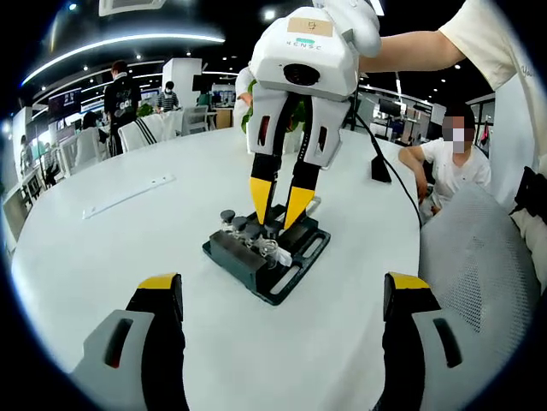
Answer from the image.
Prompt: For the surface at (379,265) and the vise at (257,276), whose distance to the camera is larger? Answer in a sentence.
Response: The surface at (379,265) is the more distant one.

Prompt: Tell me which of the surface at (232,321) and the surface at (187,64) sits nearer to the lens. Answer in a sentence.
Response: The surface at (232,321) is nearer.

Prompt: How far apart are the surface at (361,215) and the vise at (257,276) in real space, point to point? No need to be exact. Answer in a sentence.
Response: They're about 268 mm apart.

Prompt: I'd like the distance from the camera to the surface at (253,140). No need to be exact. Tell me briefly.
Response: Close to 157 mm.

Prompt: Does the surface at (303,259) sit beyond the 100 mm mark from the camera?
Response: Yes.

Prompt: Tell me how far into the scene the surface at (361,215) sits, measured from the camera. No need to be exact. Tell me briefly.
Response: About 357 mm from the camera.

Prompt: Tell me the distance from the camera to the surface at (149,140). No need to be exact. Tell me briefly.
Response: Somewhere near 795 mm.

